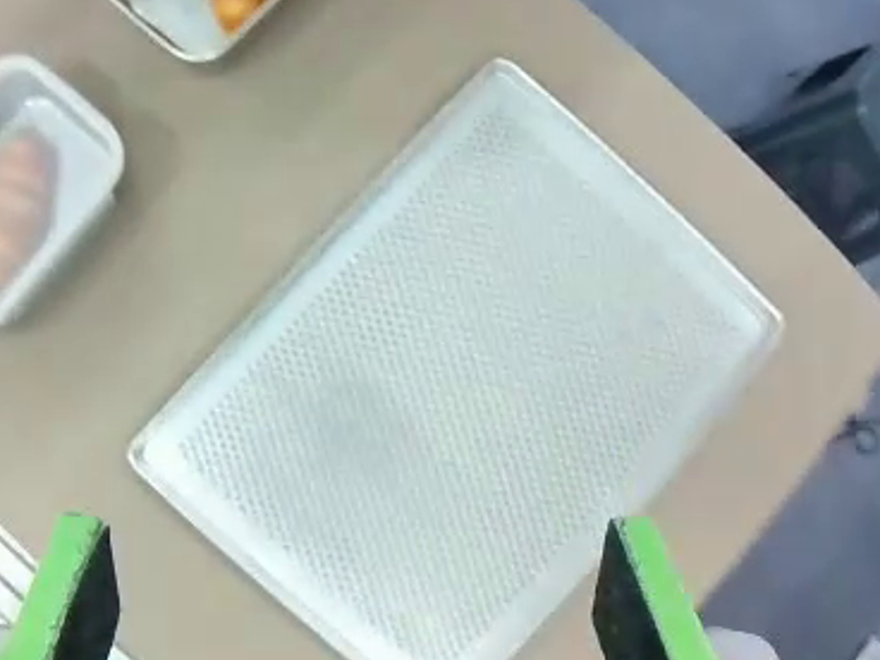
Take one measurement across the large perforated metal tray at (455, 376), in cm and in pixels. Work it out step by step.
Physical span ≈ 41.2 cm
Opposite edges: (275, 599), (655, 191)
Apparent span = sqrt((655 - 275)^2 + (599 - 191)^2) = 558 px
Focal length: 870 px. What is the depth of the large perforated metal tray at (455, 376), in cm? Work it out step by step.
Distance = focal length * physical span / apparent span = 870 * 41.2 / 558 = 64.2 cm
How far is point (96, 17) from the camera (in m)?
0.633
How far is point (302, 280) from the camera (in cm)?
61.8
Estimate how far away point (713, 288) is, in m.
0.626
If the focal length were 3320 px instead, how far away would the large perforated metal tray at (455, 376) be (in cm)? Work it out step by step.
Distance = focal length * physical span / apparent span = 3320 * 41.2 / 558 = 245.1 cm
